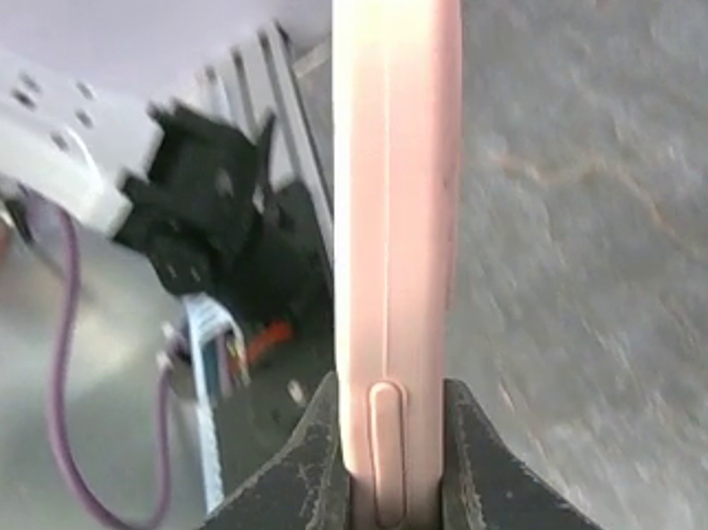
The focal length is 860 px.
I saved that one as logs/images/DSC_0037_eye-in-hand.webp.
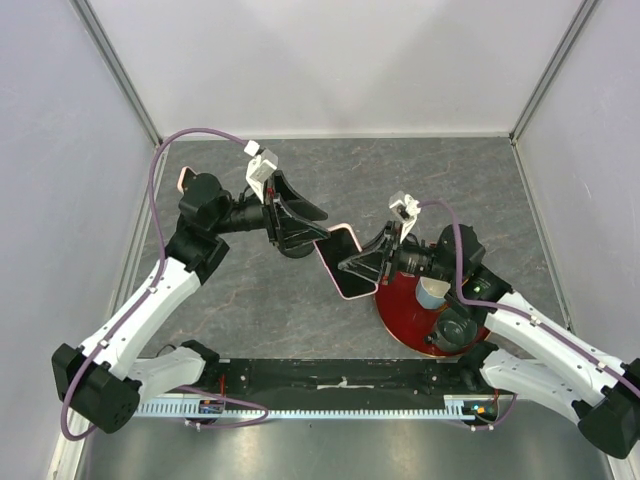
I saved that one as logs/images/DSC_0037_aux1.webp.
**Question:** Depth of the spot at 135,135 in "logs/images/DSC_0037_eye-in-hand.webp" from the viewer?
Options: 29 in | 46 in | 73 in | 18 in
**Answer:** 18 in

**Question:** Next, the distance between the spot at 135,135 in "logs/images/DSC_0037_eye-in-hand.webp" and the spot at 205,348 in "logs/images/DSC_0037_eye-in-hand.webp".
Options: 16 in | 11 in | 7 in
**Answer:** 7 in

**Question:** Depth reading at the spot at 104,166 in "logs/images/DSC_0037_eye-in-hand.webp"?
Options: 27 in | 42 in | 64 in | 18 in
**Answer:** 18 in

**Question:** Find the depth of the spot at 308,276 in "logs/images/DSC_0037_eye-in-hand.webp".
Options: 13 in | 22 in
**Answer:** 22 in

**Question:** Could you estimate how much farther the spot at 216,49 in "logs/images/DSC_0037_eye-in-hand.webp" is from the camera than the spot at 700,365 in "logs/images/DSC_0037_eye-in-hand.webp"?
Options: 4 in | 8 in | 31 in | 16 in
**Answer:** 16 in

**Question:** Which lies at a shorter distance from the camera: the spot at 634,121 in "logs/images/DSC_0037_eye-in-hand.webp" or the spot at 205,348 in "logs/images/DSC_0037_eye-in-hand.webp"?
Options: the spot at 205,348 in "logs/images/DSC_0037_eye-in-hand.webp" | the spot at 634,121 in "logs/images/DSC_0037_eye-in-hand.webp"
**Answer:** the spot at 634,121 in "logs/images/DSC_0037_eye-in-hand.webp"

